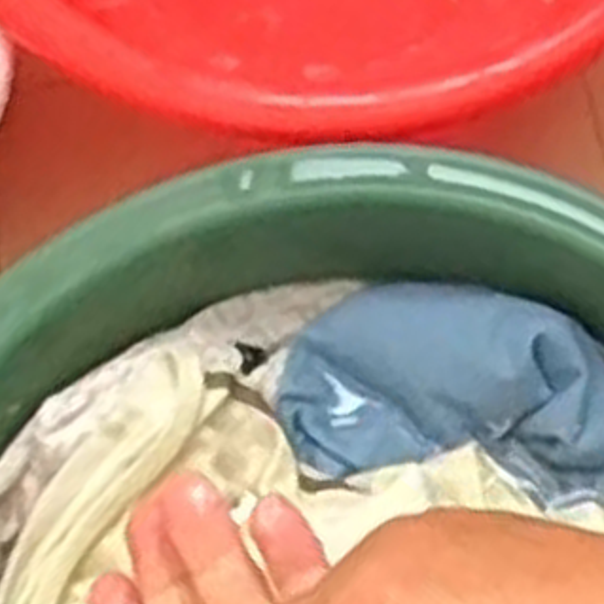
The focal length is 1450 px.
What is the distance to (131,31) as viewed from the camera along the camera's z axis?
2.479 ft

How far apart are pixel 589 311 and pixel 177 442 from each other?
0.542 feet

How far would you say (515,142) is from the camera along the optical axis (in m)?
0.73

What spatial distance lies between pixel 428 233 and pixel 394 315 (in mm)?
37

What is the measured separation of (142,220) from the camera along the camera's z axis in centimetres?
56.5

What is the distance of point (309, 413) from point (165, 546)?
7.44 inches

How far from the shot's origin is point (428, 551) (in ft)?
0.94

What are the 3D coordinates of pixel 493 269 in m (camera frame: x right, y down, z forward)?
(0.076, -0.013, 0.574)

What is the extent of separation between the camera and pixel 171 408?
0.54m

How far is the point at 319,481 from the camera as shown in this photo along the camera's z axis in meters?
0.56

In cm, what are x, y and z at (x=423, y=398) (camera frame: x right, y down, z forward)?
(4.8, 3.8, 57.7)

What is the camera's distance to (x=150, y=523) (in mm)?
402

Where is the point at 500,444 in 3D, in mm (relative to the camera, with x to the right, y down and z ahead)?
(78, 56, 573)

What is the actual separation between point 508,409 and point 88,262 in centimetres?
17.2

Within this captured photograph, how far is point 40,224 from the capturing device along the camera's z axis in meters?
0.73

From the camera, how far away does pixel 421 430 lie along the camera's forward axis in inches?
22.85

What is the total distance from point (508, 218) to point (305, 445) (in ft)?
0.39
